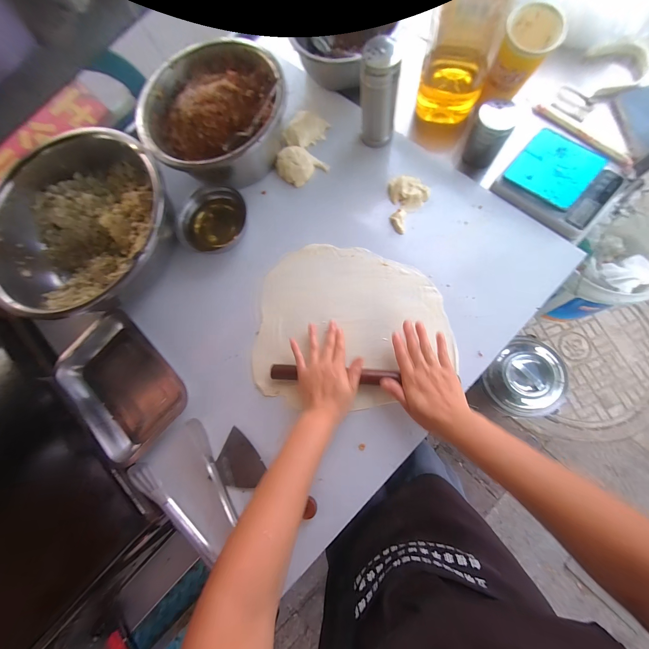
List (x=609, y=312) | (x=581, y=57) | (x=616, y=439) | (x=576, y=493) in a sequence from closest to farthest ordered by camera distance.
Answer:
(x=576, y=493) → (x=581, y=57) → (x=616, y=439) → (x=609, y=312)

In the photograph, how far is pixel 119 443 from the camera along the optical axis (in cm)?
48.5

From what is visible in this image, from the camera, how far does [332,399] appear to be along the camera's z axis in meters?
0.41

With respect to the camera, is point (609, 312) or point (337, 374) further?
point (609, 312)

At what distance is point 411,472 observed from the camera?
74.5cm

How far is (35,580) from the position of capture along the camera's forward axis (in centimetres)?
64.7

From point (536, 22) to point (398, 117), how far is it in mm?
234

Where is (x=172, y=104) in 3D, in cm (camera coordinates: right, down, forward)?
(-28.9, -41.9, 52.3)

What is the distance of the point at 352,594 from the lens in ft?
1.42

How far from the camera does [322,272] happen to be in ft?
1.64

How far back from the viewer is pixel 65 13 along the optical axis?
1.023ft

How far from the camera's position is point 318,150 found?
1.870ft

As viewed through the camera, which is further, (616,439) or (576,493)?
(616,439)

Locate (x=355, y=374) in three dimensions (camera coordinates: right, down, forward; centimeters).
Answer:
(4.9, 7.9, 43.5)

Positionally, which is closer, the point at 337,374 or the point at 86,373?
the point at 337,374

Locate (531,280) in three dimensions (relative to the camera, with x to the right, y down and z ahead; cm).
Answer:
(34.5, -7.4, 45.6)

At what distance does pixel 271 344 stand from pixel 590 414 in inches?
56.12

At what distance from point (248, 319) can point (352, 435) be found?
0.34 m

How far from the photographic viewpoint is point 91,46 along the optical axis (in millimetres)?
331

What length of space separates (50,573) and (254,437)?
0.69 meters

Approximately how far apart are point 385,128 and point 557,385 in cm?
91.2

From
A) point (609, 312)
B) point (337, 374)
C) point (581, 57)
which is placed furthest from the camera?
point (609, 312)

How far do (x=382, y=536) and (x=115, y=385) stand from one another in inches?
23.41
